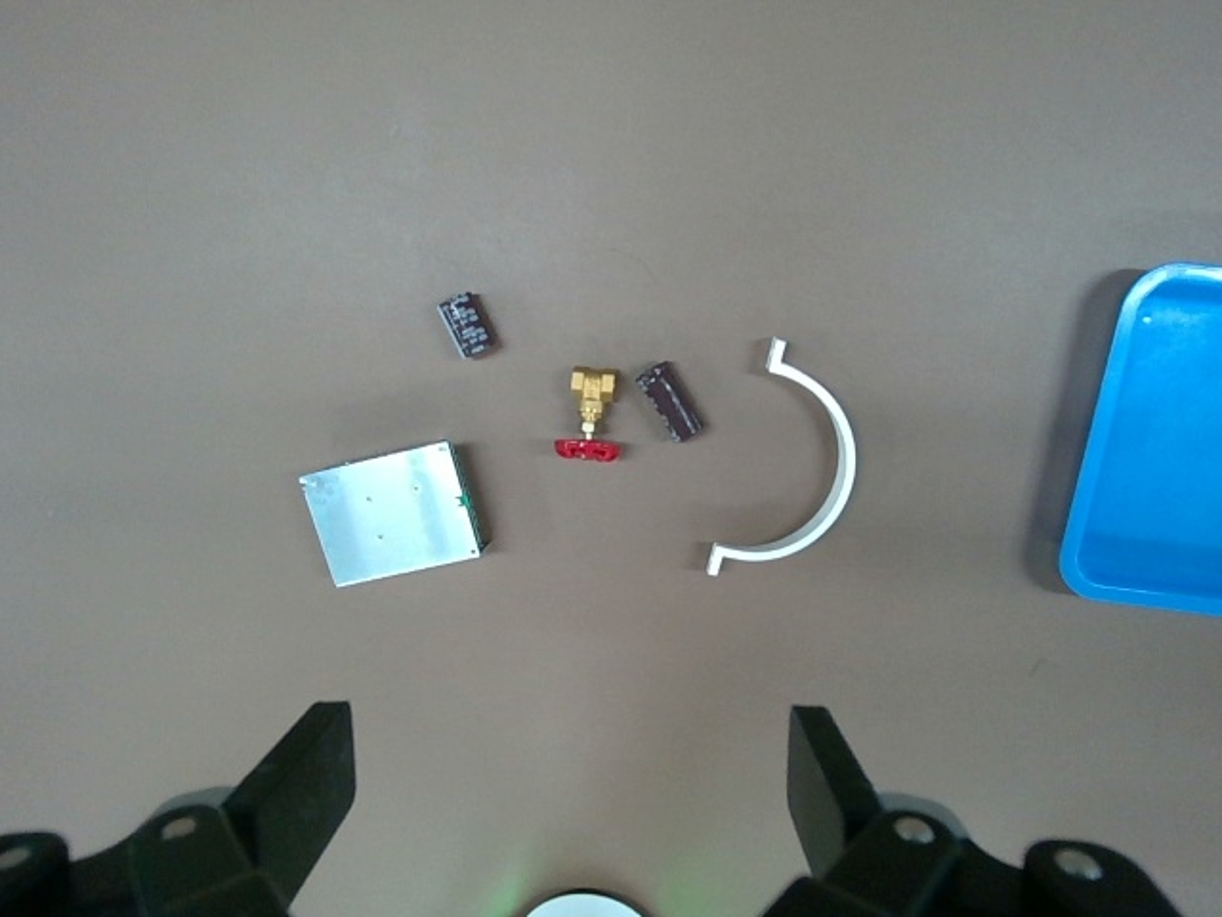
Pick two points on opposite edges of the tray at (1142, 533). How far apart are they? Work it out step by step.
Physical size ~ 25.4 cm
Edges: (1140, 279), (1140, 604)
Size in pixels = 604 - 279 = 325 px
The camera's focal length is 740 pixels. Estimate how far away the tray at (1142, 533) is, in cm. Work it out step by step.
Depth = focal length * physical size / size in pixels = 740 * 25.4 / 325 = 57.8 cm
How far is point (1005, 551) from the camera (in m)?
0.617
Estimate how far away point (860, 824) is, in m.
0.114
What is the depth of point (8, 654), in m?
0.692
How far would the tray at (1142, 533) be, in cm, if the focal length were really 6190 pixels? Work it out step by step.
Depth = focal length * physical size / size in pixels = 6190 * 25.4 / 325 = 483.8 cm
